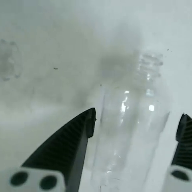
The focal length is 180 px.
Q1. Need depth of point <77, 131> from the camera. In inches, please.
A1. about 4.3 in

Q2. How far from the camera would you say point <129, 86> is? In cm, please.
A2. about 13.3 cm

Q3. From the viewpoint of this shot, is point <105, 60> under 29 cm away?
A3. yes

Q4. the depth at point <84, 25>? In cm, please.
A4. about 11.8 cm

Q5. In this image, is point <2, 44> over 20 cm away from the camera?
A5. no

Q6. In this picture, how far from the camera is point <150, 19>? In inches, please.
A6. about 4.7 in

